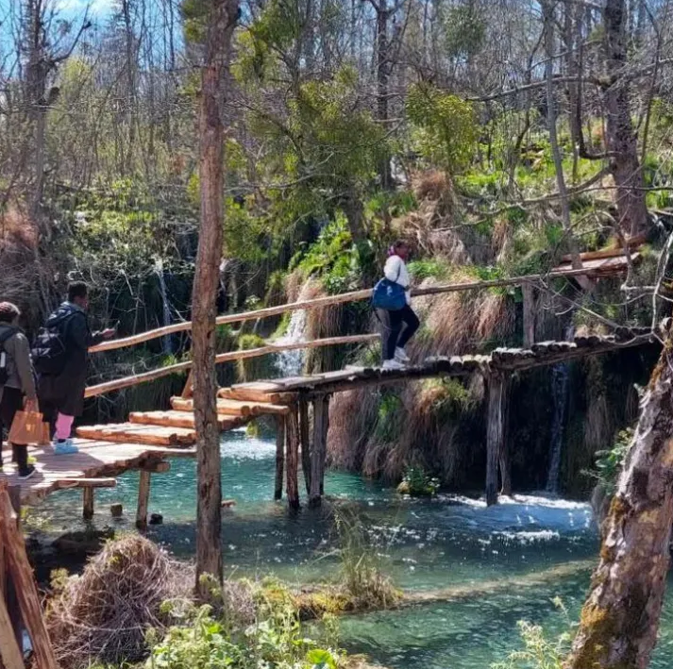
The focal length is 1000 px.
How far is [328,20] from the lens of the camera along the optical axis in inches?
749

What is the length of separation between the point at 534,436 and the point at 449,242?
3.91 m

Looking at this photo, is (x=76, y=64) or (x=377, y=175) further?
(x=76, y=64)

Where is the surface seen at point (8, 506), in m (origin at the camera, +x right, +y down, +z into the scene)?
(-2.09, 1.09, 6.38)

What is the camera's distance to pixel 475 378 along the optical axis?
14.1 metres

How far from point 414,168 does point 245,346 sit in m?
4.93

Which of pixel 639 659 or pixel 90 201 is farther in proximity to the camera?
pixel 90 201

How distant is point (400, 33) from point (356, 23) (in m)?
4.29

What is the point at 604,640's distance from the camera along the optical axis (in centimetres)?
572

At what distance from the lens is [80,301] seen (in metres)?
9.19

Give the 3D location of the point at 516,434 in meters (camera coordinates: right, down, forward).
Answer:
(2.55, 1.41, 14.33)

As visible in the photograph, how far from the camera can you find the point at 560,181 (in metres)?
12.4

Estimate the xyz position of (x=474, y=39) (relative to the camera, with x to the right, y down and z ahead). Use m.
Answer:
(2.44, -5.24, 17.59)

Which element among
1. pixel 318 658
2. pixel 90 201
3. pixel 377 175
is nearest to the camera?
pixel 318 658

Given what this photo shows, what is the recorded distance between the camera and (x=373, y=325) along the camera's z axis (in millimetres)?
16417

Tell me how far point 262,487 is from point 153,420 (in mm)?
3592

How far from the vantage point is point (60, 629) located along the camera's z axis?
6.88 m

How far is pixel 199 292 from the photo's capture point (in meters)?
7.02

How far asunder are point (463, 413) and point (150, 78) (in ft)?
56.4

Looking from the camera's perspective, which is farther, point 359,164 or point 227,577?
point 359,164

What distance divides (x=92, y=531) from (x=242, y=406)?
221 centimetres

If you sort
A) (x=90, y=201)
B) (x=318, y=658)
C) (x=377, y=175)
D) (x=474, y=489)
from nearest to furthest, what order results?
(x=318, y=658) → (x=474, y=489) → (x=377, y=175) → (x=90, y=201)

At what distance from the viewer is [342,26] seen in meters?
20.5
